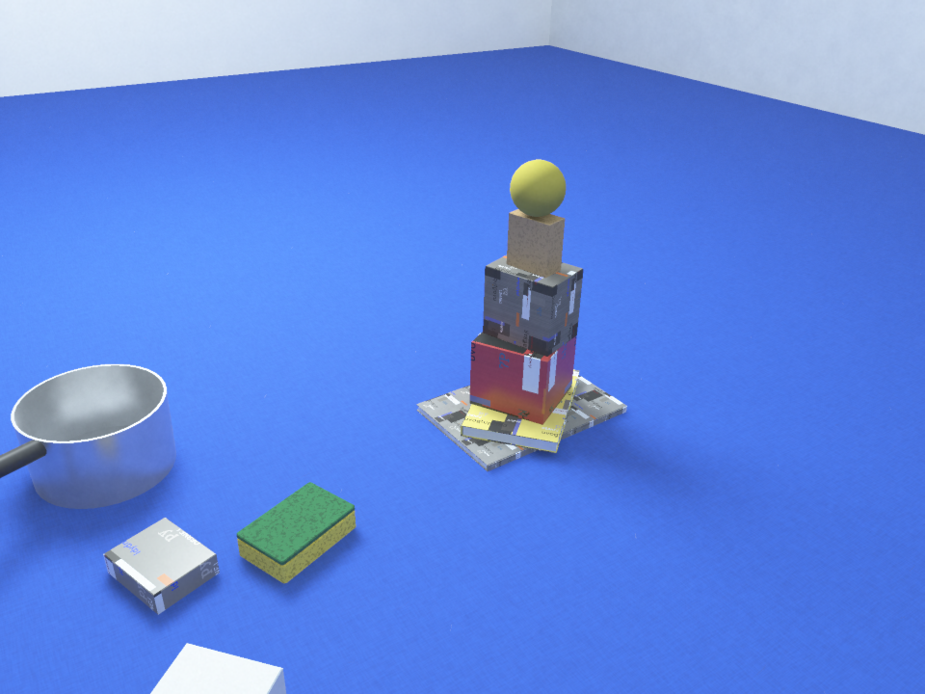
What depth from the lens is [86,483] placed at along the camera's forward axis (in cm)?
91.9

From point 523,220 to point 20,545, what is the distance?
0.67m

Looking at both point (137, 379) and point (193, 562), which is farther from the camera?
point (137, 379)

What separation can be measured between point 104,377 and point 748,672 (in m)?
0.82

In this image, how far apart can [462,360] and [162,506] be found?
19.29 inches

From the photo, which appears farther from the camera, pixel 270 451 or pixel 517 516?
pixel 270 451

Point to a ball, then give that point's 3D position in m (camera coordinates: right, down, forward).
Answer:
[538, 188], at (0.087, -0.182, 0.935)

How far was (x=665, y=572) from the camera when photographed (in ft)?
2.84

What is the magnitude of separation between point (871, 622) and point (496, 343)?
20.25 inches

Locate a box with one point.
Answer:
(161, 565)

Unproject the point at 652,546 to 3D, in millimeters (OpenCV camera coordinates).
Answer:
(211, 220, 900)

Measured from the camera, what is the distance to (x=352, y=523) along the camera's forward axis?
0.91 metres

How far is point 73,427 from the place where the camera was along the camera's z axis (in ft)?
3.43

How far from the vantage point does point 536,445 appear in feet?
3.39

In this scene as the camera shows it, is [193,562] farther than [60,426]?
No

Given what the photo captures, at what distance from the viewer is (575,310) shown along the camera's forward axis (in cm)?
103.9

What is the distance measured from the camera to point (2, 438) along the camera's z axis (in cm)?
105.3

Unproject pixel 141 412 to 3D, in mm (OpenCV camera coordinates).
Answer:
(-420, 85, 1062)

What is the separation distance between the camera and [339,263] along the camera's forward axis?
156.3cm
